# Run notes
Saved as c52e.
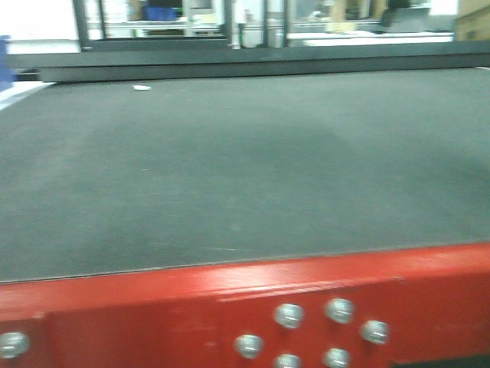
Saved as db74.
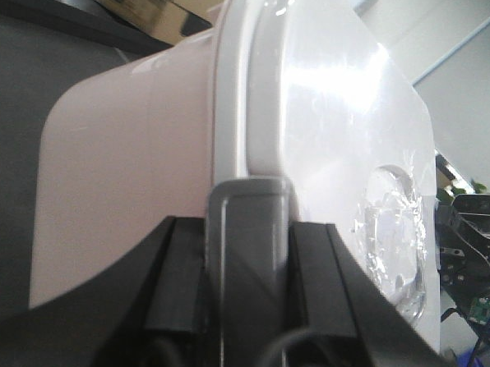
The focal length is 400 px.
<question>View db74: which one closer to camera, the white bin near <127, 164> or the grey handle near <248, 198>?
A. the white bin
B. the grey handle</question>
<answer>B.</answer>
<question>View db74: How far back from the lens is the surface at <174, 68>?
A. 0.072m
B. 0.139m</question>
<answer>B.</answer>
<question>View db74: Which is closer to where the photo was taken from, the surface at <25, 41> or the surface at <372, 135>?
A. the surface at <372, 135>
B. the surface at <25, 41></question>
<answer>A.</answer>
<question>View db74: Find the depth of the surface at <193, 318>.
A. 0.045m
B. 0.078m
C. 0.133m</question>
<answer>B.</answer>
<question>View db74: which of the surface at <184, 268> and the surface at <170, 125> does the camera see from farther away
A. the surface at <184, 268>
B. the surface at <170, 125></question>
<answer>B.</answer>
